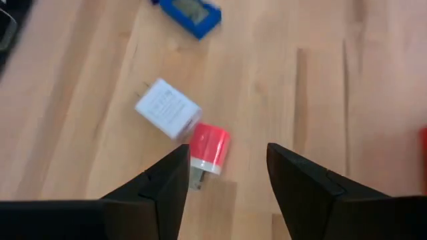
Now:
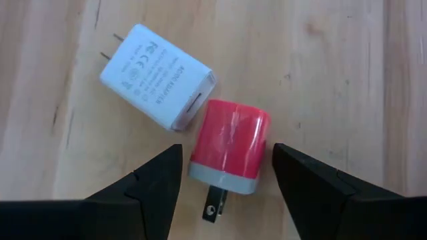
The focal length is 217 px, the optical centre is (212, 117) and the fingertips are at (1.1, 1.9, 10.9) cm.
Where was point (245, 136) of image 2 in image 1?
[216, 143]
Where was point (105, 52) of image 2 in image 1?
[138, 92]
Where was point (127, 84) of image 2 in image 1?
[151, 112]
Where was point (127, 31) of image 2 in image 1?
[152, 81]
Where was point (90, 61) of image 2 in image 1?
[124, 96]
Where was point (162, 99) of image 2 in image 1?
[171, 121]
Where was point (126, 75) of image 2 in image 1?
[151, 107]
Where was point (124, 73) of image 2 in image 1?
[150, 106]
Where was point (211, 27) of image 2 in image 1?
[201, 83]
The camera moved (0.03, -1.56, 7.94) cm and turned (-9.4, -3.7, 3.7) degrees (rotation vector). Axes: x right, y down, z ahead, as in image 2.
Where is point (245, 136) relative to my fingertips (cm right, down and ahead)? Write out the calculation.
Match in image 1: (216, 143)
Lens distortion: small
Corrected for the turn = (216, 143) rotated by (9.4, 3.7, -3.7) degrees = (231, 107)
Parallax in y = 107 - 136 = -29 px
Pixels from centre = 107 - 117 = -10 px
Depth = (focal length * move down - pixels from centre * move ahead) / parallax = (217 * (-1.56) - (-10) * 7.94) / (-29) = (-338.52 - (-79.4)) / (-29) = -259.12 / (-29) = 8.9 cm
Right of the camera = (x - centre x) * depth / focal length = (245 - 212) * 8.9 / 217 = 1.4 cm
Down from the camera = (y - centre y) * depth / focal length = (136 - 117) * 8.9 / 217 = 0.8 cm
From the fingertips = (right, down, depth) - fingertips = (1.4, 0.8, 8.9) - (1.1, 1.9, 10.9) = (0.3, -1.1, -2.0) cm
If I closed now, would that point be between the fingertips? maybe
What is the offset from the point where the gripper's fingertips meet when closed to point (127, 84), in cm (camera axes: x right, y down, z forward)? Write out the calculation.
Match in image 1: (151, 112)
Lens distortion: small
Corrected for the turn = (151, 112) rotated by (9.4, 3.7, -3.7) degrees = (164, 80)
Parallax in x = 164 - 127 = 37 px
Pixels from centre = 164 - 212 = -48 px
Depth = (focal length * move right - pixels from centre * move ahead) / parallax = (217 * 0.03 - (-48) * 7.94) / 37 = (6.51 - (-381.12)) / 37 = 387.63 / 37 = 10.5 cm
Right of the camera = (x - centre x) * depth / focal length = (127 - 212) * 10.5 / 217 = -4.1 cm
Down from the camera = (y - centre y) * depth / focal length = (84 - 117) * 10.5 / 217 = -1.6 cm
From the fingertips = (right, down, depth) - fingertips = (-4.1, -1.6, 10.5) - (1.1, 1.9, 10.9) = (-5.2, -3.5, -0.4) cm
If I closed now, would that point be between the fingertips? no
